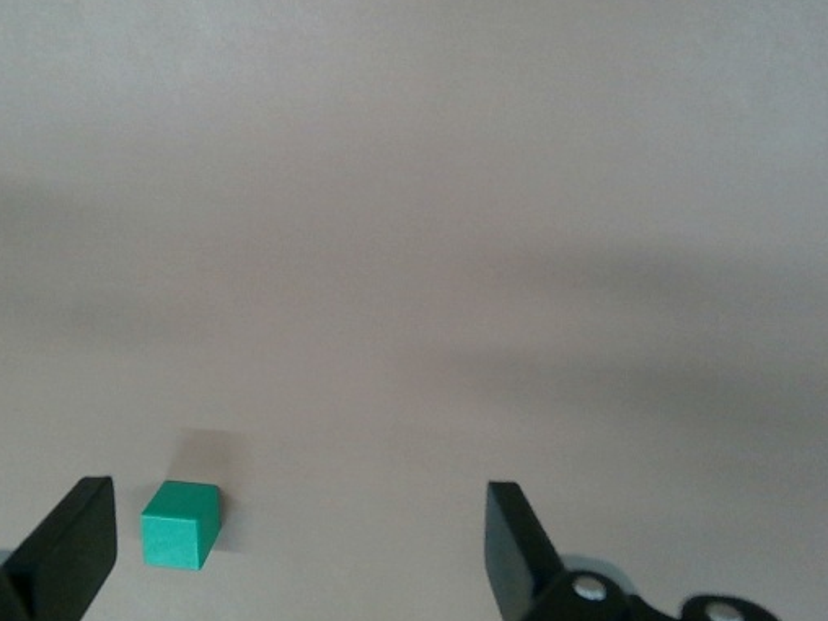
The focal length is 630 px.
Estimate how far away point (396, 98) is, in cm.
45.0
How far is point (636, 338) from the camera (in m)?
0.472
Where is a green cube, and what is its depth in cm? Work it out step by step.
Position in the image: (180, 517)
Endpoints: (143, 520), (219, 529)
Size in the image = √((219 - 143)² + (529 - 520)²) = 77 px
Actual size ≈ 6.7 cm
Depth = focal length × actual size / size in the image = 630 × 6.7 / 77 = 54.8 cm
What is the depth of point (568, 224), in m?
0.457
